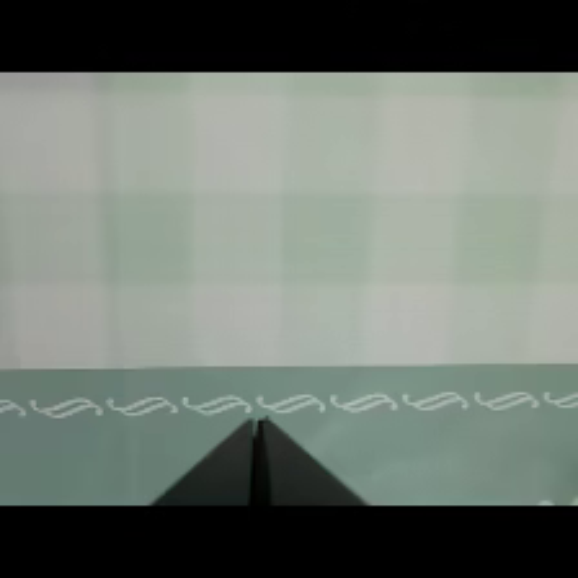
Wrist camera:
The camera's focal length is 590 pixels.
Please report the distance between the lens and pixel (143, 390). 0.294 meters
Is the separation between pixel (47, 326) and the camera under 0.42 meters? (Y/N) Y
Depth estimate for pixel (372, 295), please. 0.290 meters
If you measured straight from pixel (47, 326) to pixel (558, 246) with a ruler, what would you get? 0.250 meters
